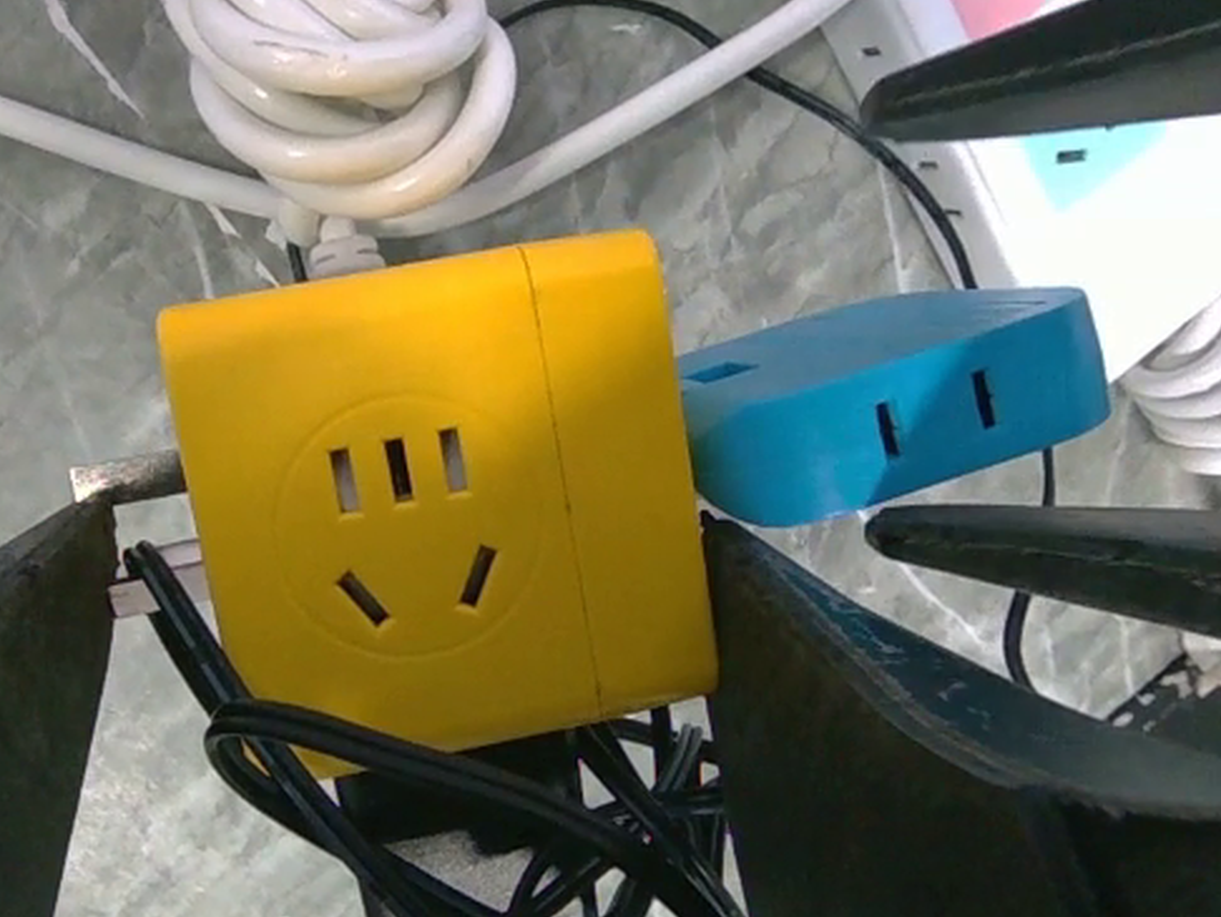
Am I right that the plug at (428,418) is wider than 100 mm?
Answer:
No.
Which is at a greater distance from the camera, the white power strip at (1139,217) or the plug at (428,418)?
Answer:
white power strip
